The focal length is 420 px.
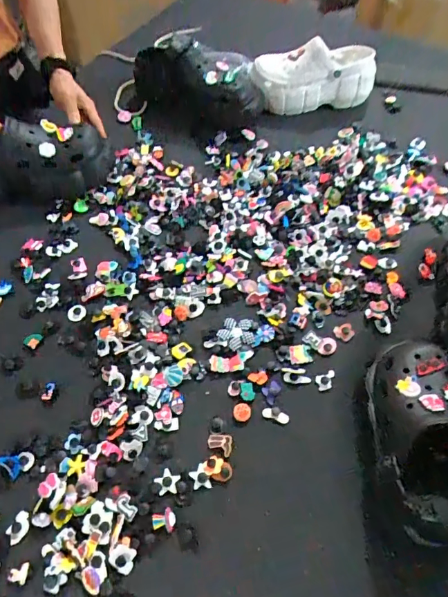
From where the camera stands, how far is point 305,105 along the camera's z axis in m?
0.864

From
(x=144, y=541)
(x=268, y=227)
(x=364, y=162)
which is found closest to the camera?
(x=144, y=541)

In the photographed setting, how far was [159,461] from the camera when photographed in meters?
0.507

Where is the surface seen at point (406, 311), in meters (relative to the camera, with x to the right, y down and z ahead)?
(0.263, 0.018, 0.611)

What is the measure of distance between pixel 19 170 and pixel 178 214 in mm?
265

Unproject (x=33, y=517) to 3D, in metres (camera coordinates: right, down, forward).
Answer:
(-0.211, 0.242, 0.470)

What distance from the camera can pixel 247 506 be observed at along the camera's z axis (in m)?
0.485

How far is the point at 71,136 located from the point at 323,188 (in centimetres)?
43.3

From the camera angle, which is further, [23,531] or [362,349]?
[362,349]

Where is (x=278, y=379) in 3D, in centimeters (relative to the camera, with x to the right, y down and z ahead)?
(7.3, 10.8, 56.5)

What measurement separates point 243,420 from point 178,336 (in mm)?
146

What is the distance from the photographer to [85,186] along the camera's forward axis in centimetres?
73.8

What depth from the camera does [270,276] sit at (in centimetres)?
64.9

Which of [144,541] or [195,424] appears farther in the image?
[195,424]

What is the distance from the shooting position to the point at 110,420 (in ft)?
1.723

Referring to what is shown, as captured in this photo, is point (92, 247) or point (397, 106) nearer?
point (92, 247)

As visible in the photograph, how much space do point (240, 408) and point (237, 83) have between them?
607mm

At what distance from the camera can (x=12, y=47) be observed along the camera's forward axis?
2.512 ft

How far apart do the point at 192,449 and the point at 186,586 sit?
13.9 cm

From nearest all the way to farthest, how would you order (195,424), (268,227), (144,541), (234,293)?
1. (144,541)
2. (195,424)
3. (234,293)
4. (268,227)

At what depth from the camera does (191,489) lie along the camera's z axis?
1.612ft

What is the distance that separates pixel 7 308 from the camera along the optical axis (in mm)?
629

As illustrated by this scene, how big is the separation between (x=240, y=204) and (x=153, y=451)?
418 millimetres
